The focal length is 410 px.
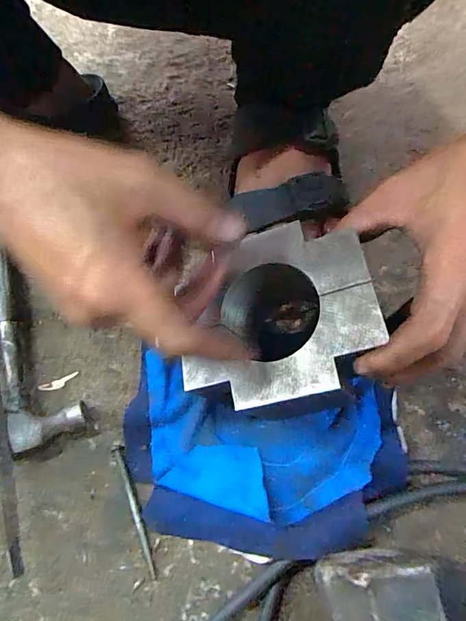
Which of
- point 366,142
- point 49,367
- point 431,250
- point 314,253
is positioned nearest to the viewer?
point 431,250

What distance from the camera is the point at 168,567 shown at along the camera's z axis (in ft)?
0.898

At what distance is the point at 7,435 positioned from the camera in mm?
299

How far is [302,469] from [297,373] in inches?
3.80

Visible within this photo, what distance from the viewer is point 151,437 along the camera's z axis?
0.993 ft

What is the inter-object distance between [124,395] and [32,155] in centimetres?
20.4

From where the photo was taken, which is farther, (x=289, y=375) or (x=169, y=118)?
(x=169, y=118)

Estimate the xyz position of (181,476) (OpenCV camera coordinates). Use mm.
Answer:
(-36, 116, 286)

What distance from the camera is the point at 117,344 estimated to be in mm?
352

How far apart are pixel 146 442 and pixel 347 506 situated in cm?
14.7

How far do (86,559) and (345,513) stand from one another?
178 mm

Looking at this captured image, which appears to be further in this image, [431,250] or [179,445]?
[179,445]

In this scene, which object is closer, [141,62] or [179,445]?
[179,445]

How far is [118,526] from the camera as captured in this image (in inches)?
11.28

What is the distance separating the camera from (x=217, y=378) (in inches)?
9.89

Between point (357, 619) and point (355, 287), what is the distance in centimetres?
17.0

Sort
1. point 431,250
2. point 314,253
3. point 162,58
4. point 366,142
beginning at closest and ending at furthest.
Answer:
point 431,250, point 314,253, point 366,142, point 162,58

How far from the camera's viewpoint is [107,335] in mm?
356

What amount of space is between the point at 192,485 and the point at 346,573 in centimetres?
11.3

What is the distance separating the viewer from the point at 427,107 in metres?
0.466

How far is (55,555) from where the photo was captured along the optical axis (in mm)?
281

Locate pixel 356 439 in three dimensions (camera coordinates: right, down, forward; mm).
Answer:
(88, 93, 293)

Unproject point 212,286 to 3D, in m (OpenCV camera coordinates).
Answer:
(-0.013, -0.015, 0.248)
